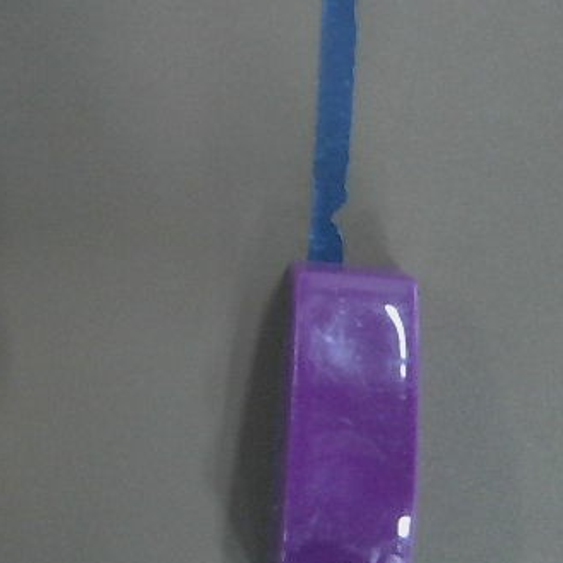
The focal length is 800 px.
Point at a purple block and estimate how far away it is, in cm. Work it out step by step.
Pixel: (353, 423)
Endpoints: (286, 439), (415, 446)
Size in the image = sqrt((415 - 286)**2 + (446 - 439)**2) = 129 px
Physical size ~ 3.0 cm
Distance = focal length * physical size / size in the image = 800 * 3.0 / 129 = 18.6 cm
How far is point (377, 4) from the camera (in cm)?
21.3
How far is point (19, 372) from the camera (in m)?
0.216
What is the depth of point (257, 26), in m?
0.212
